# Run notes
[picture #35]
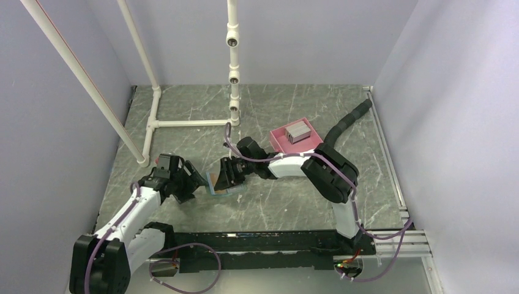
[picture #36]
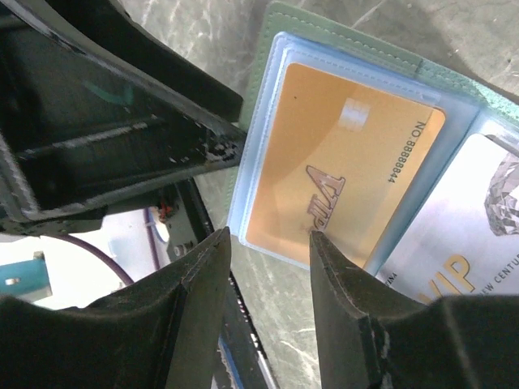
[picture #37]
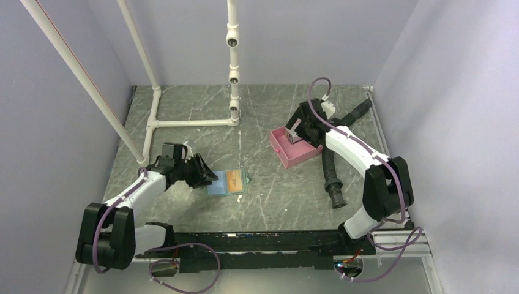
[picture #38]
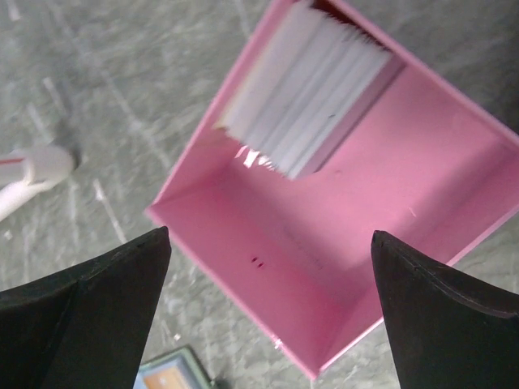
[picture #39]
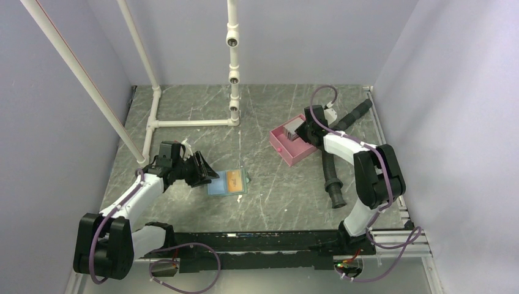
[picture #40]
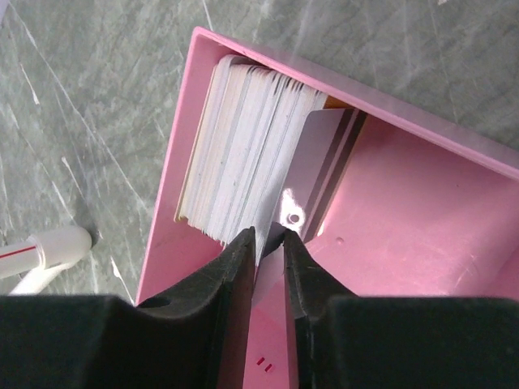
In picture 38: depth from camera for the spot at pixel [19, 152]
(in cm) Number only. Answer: 31.7
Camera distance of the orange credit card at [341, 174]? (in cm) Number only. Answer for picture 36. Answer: 12.4
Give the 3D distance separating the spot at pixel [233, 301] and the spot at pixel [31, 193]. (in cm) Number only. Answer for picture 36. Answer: 20.2
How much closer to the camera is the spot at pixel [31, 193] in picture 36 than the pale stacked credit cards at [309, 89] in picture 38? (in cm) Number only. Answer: 6.1
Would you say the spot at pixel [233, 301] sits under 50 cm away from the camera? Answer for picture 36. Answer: Yes
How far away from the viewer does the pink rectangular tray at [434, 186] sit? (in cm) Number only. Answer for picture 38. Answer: 22.1
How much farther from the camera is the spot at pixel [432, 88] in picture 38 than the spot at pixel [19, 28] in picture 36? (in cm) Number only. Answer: 9.6
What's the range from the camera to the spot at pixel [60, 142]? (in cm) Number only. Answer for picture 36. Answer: 12.9
